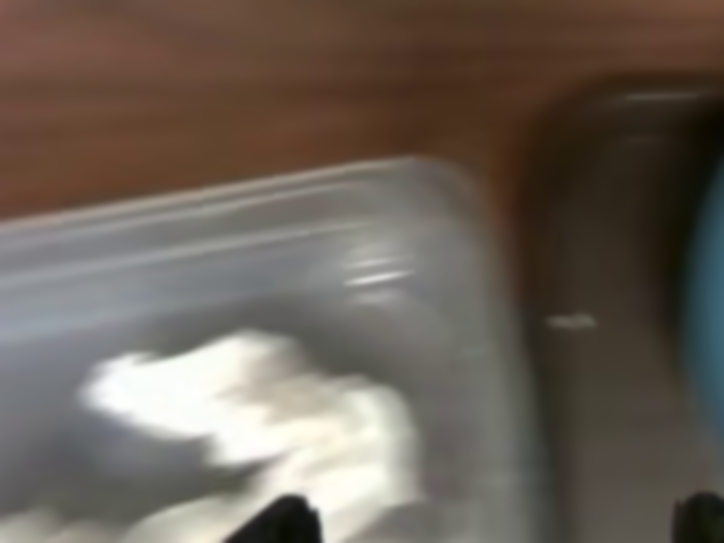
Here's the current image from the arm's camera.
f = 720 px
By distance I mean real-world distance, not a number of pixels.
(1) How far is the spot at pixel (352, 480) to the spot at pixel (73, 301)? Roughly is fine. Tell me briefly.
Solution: About 0.13 meters.
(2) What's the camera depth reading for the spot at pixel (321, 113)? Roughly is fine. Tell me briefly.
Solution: The camera is 0.28 meters from the spot at pixel (321, 113).
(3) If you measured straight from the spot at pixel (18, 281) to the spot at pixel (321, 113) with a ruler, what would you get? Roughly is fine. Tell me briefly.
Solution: Roughly 0.13 meters in a straight line.
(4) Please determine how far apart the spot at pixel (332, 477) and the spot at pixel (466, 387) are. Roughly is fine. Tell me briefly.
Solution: Looks like 0.06 meters.
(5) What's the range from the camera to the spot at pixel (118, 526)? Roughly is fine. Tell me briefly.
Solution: The depth is 0.27 meters.
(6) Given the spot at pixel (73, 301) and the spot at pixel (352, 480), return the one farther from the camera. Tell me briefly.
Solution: Probably the spot at pixel (73, 301).
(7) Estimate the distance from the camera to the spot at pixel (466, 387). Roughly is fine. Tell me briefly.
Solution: Somewhere near 0.25 meters.
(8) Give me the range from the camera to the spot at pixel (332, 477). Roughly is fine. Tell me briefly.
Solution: 0.22 meters, roughly.
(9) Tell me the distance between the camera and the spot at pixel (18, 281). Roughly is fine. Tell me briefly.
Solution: I'd estimate 0.29 meters.
